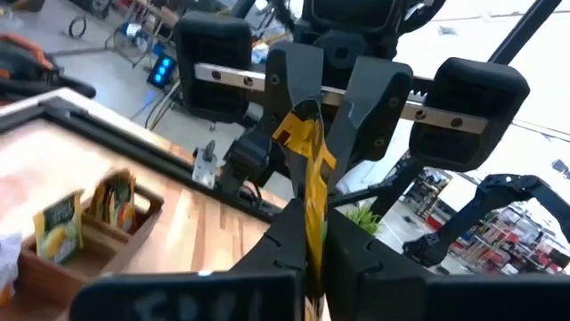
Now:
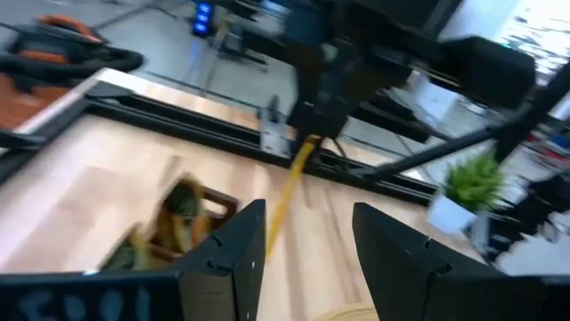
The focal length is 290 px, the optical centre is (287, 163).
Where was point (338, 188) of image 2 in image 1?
[250, 220]
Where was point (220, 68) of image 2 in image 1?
[168, 116]
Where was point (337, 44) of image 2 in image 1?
moved
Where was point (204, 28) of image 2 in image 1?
[160, 79]
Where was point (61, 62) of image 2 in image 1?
[8, 78]
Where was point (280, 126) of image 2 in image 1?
[212, 164]
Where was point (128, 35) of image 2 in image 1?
[84, 68]
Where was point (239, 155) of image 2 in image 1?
[171, 178]
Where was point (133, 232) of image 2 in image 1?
[76, 193]
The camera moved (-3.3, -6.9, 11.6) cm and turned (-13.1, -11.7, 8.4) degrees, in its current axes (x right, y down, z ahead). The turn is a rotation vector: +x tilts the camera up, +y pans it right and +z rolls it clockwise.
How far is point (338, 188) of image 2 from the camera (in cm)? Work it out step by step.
Same point in image 1: (250, 220)
Lens distortion: small
Without the rotation = (250, 220) rotated by (13.1, 11.7, -8.4) degrees = (313, 153)
Parallax in y = 153 - 188 = -35 px
Pixels from centre = 153 - 163 = -10 px
Depth = (focal length * move down - pixels from centre * move ahead) / parallax = (290 * (-6.9) - (-10) * 11.6) / (-35) = (-2001 - (-116)) / (-35) = -1885 / (-35) = 53.9 cm
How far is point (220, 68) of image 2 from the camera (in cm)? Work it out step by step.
Same point in image 1: (168, 116)
Lens distortion: small
Without the rotation = (168, 116) rotated by (13.1, 11.7, -8.4) degrees = (218, 64)
Parallax in y = 64 - 68 = -4 px, too small to triangulate
Depth ≈ 313.1 cm
